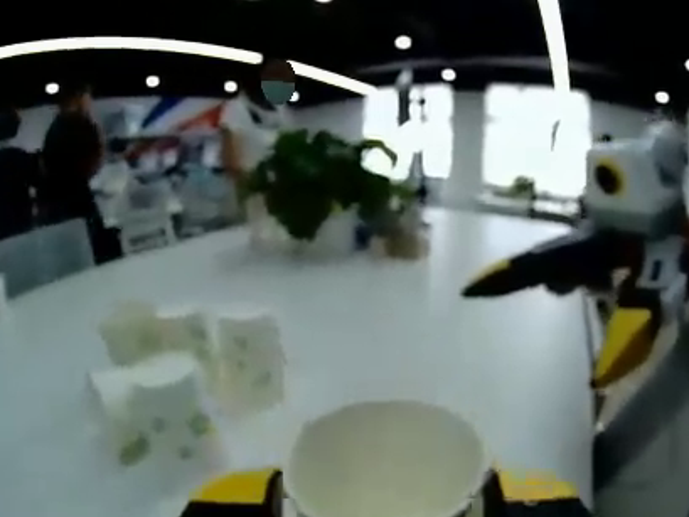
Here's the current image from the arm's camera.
> Looking at this photo, is the surface at (x=186, y=300) or the table at (x=455, y=327) farther from where the picture was taken?
surface at (x=186, y=300)
> What depth does the camera see the surface at (x=467, y=236) at in feet?
3.8
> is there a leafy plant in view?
Yes, there's a leafy green plant toward the back of the table.
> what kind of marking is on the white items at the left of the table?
small greenish blotches
> What's the depth of the surface at (x=179, y=216) in this frame in feet?
10.3
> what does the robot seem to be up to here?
handling a pale cup or bowl
